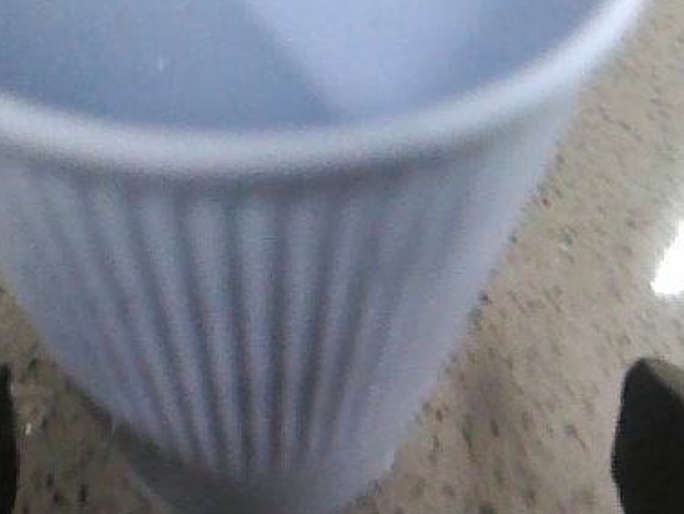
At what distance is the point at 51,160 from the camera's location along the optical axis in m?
0.07

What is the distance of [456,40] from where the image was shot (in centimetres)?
12.2

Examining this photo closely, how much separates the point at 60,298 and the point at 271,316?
0.03 metres

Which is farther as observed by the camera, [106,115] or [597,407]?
[597,407]

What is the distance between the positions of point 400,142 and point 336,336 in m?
0.03

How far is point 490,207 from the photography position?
87 millimetres

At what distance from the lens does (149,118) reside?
0.15 meters

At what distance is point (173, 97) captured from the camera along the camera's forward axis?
15.0cm

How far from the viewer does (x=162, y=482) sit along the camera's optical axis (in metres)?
0.15

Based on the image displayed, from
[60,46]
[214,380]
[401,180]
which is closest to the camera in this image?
[401,180]

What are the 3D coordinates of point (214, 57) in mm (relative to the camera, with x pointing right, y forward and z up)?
(-22, 148, 34)

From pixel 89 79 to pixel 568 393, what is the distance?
110 mm

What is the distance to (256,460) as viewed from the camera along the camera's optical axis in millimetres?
124

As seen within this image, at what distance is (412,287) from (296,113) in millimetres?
70

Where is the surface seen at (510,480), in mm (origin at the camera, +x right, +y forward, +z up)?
(31, 168, -41)

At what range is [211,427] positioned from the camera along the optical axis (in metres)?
0.11

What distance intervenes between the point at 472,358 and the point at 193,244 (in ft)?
0.39

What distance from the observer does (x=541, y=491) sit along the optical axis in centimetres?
16.8

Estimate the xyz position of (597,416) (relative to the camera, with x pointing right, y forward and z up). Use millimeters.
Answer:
(50, 178, -31)

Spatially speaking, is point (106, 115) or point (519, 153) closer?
point (519, 153)

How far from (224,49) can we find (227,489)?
0.07 m

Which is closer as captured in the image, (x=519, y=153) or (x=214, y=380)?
(x=519, y=153)

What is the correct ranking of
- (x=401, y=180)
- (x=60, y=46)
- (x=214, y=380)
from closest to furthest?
(x=401, y=180) → (x=214, y=380) → (x=60, y=46)
